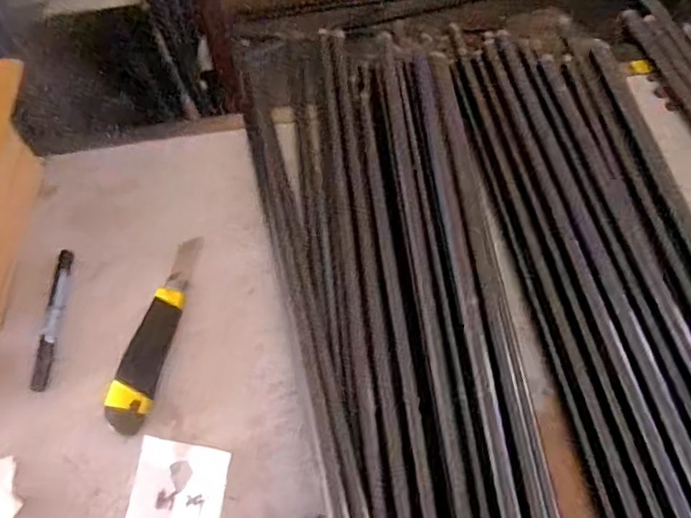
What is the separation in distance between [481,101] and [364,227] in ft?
0.754

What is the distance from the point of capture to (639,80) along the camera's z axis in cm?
71.6

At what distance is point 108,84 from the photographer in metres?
0.880

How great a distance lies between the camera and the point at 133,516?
0.471m

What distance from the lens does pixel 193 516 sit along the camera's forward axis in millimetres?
471

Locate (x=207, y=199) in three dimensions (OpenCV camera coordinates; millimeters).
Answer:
(-149, -63, 609)

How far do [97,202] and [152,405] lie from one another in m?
0.231

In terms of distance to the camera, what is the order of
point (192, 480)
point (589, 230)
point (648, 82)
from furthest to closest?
point (648, 82) → point (589, 230) → point (192, 480)

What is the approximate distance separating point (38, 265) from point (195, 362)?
0.189 meters

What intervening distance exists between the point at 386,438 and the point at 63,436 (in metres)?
0.290

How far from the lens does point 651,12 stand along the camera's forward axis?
76.4 centimetres

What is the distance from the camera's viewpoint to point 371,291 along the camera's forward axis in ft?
1.723

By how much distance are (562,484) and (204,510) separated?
31.0 cm

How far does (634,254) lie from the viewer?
1.832 feet

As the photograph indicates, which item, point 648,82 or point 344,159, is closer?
point 344,159

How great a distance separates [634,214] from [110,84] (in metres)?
0.762

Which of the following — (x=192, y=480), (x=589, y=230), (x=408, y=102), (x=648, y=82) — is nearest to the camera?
(x=192, y=480)

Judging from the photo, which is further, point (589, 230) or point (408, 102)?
point (408, 102)

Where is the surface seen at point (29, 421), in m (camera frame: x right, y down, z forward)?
(-0.283, 0.146, 0.509)

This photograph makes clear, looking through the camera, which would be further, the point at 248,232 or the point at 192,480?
the point at 248,232

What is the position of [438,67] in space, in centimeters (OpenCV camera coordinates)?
(11.1, -22.8, 67.3)

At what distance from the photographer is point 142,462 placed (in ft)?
1.596

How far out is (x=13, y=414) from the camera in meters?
0.510
